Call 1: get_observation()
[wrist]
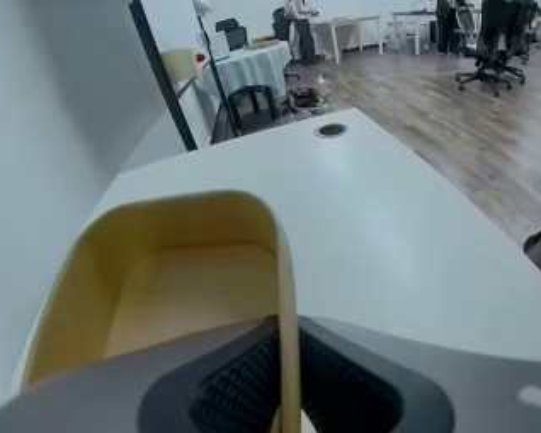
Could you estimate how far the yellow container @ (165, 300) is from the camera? 15.0 cm.
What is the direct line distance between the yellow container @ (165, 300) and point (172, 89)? 73.0 cm.
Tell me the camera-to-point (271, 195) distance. 36.5 cm.
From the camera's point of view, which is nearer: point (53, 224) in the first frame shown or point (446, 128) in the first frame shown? Point (53, 224) in the first frame shown.
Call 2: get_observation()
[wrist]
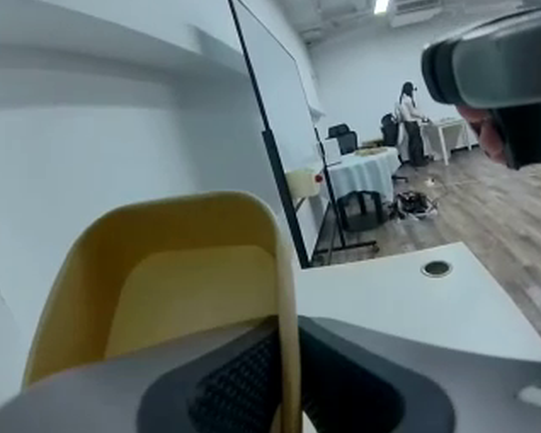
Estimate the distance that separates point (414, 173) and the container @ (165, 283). 344.1 cm.
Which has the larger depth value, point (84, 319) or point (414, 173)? Point (414, 173).
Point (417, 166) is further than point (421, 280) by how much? 267.6 cm.
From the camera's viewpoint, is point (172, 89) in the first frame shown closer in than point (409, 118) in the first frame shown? Yes.
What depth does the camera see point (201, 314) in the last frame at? 14.3 cm.
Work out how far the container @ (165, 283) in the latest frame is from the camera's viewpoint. 15.1 cm.
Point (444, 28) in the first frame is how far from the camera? 231.2 cm.
